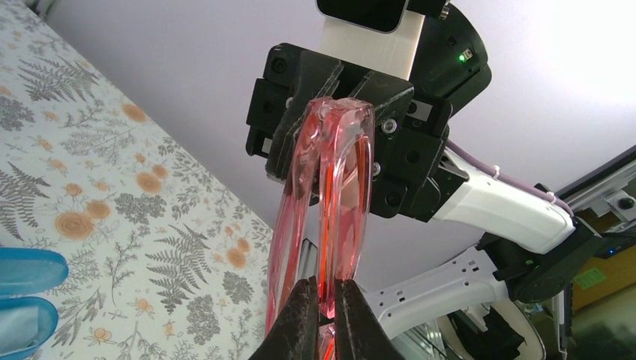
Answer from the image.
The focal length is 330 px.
[INFO] gripper tip distance to the blue case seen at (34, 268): 32.1 centimetres
